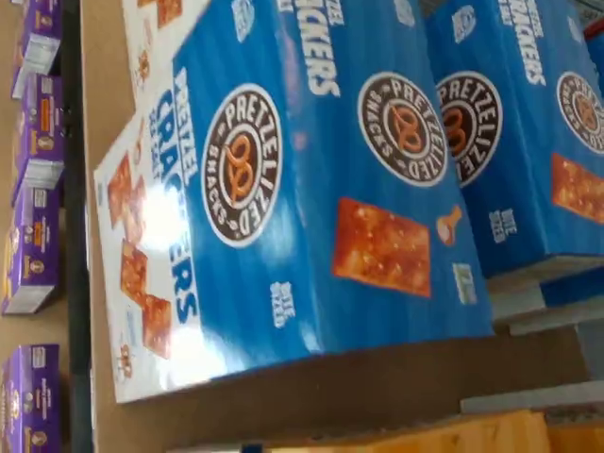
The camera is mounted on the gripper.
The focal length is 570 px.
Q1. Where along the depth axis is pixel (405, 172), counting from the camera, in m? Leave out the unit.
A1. 0.19

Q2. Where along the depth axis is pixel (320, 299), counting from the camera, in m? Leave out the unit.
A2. 0.16

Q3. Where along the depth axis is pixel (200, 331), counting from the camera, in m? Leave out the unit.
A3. 0.22

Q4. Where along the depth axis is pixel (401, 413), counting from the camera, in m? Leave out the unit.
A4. 0.42

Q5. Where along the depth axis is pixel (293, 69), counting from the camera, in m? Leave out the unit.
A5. 0.18

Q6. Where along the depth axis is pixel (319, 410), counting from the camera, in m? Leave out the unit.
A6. 0.39

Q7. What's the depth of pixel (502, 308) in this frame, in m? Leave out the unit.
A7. 0.37

